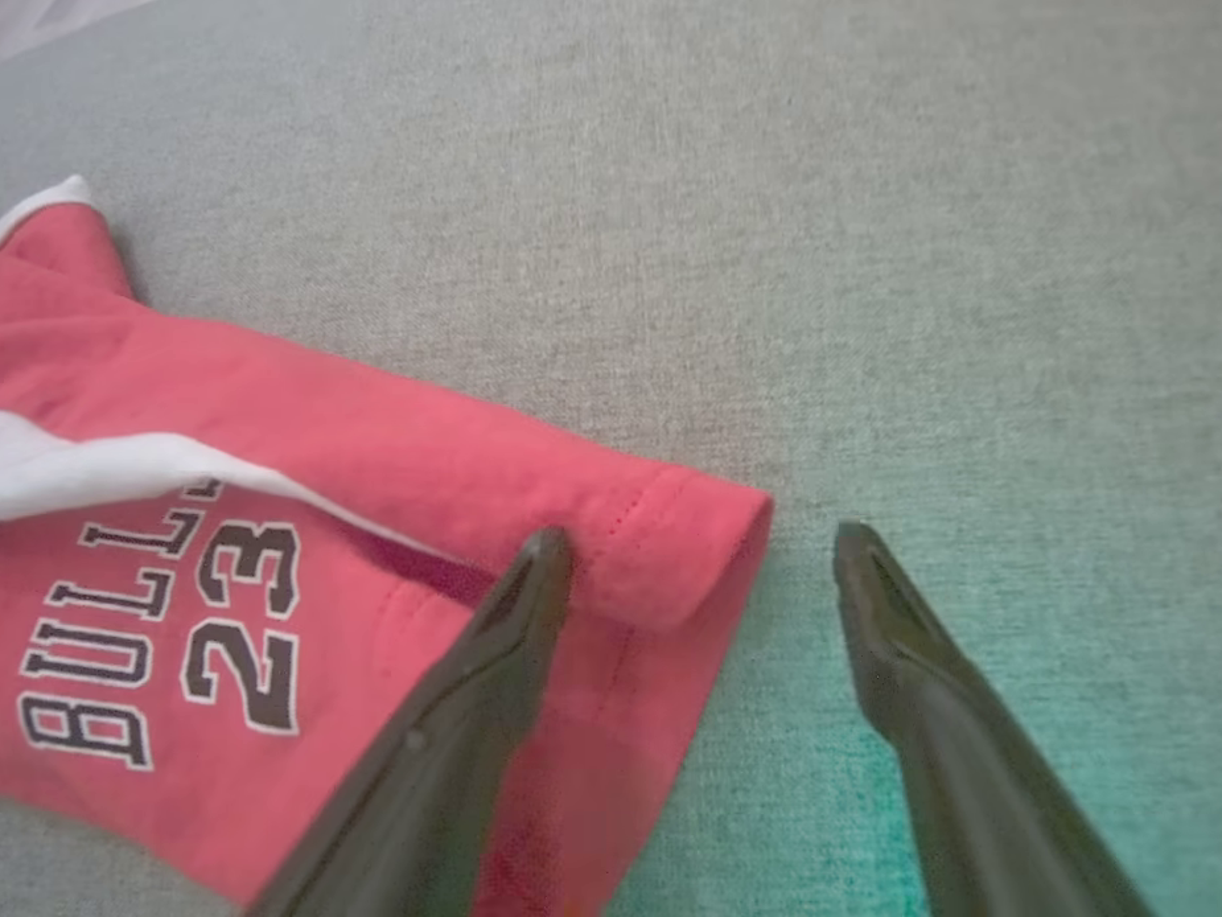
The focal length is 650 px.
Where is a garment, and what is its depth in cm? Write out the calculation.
Location: (189, 522)
Opposite edges: (169, 859), (313, 352)
Apparent size = √((313 - 169)² + (859 - 352)²) = 527 px
Actual size ≈ 9.7 cm
Distance from the camera = focal length · actual size / apparent size = 650 · 9.7 / 527 = 12.0 cm
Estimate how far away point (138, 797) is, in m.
0.112
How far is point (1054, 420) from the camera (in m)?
0.125
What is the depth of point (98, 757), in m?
0.113
